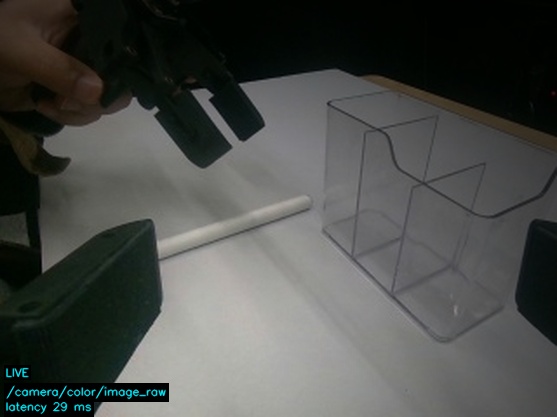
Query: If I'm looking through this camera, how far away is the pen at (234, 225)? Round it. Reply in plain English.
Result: From the viewpoint of this photo, the pen at (234, 225) is 11 inches away.
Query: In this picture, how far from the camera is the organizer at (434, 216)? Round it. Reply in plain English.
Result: The organizer at (434, 216) appears at a camera distance of 7 inches.
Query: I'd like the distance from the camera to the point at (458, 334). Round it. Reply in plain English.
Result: The depth of the point at (458, 334) is 8 inches.
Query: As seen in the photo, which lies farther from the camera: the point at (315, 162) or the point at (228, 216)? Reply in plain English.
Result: Of the two, the point at (315, 162) and the point at (228, 216), the farther is the point at (315, 162).
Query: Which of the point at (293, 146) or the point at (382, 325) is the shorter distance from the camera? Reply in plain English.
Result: Looking at the point at (293, 146) and the point at (382, 325), the camera sits closer to the point at (382, 325).
